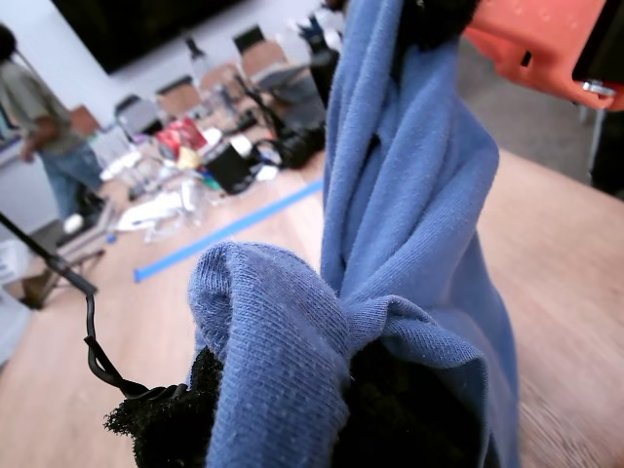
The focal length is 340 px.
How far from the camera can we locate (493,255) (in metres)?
0.497

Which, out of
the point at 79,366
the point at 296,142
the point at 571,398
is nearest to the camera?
the point at 571,398

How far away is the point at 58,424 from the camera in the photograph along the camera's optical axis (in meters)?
0.579

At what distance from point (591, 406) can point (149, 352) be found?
637mm

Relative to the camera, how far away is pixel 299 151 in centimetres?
97.0

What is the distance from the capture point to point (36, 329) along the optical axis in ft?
2.826

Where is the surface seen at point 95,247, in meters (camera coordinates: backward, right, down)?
(-1.107, -0.716, 0.056)

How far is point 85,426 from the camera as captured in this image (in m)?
0.554

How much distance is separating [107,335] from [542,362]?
767mm

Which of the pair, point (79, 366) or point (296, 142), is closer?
point (79, 366)

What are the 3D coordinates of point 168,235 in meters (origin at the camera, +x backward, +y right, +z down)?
(-0.970, -0.419, 0.015)

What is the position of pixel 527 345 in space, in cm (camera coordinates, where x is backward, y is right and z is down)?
(-38.5, 24.1, 13.1)

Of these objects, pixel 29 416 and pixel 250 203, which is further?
pixel 250 203

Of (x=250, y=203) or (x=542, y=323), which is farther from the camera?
(x=250, y=203)

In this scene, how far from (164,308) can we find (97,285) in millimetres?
342

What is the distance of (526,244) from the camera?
49.2 centimetres

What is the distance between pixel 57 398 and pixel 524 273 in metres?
0.825

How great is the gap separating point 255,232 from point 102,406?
1.409 feet

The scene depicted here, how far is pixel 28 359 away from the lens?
30.36 inches

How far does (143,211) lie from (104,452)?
0.800 meters

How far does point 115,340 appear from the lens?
686mm

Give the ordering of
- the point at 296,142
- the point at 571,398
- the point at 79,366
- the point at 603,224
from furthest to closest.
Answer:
the point at 296,142 → the point at 79,366 → the point at 603,224 → the point at 571,398

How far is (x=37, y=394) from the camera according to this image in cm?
66.4
